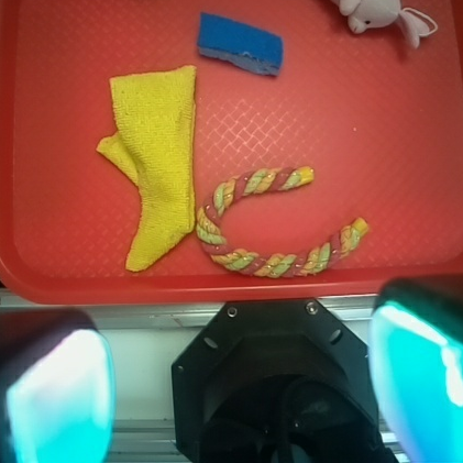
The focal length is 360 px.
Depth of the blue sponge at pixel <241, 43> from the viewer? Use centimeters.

about 27.9cm

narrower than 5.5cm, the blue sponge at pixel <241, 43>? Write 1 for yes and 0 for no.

1

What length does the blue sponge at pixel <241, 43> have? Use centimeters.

about 6.9cm

